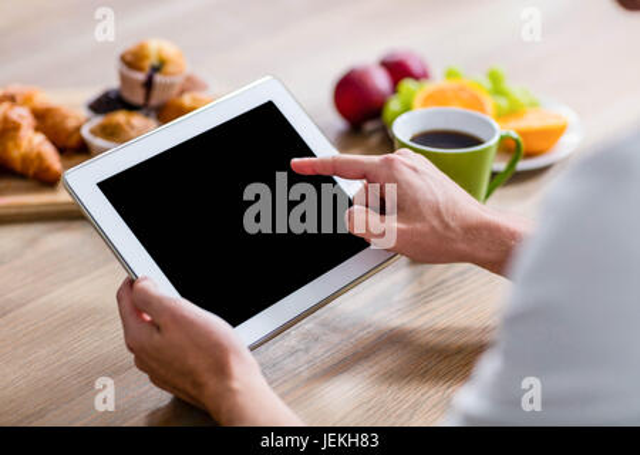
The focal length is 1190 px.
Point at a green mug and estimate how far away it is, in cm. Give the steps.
Location: (460, 158)
Endpoints: (398, 117), (512, 172)
Span in pixels = sqrt((512 - 398)**2 + (172 - 117)**2) = 127 px
True span ~ 11.3 cm
Depth = focal length * true span / span in pixels = 1190 * 11.3 / 127 = 105.9 cm
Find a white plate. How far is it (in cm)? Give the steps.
Location: (556, 150)
Endpoints: (494, 171), (579, 118)
Span in pixels = sqrt((579 - 494)**2 + (171 - 118)**2) = 100 px
True span ~ 10.1 cm
Depth = focal length * true span / span in pixels = 1190 * 10.1 / 100 = 120.2 cm
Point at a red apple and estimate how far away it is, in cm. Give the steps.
Location: (363, 93)
Endpoints: (343, 115), (384, 70)
Span in pixels = sqrt((384 - 343)**2 + (115 - 70)**2) = 61 px
True span ~ 6.3 cm
Depth = focal length * true span / span in pixels = 1190 * 6.3 / 61 = 122.9 cm
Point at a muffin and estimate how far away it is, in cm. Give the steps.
Location: (115, 130)
Endpoints: (83, 137), (155, 121)
Span in pixels = sqrt((155 - 83)**2 + (137 - 121)**2) = 74 px
True span ~ 7.2 cm
Depth = focal length * true span / span in pixels = 1190 * 7.2 / 74 = 115.8 cm
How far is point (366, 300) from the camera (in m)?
1.012
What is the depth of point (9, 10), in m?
1.474
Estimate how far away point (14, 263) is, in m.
1.052
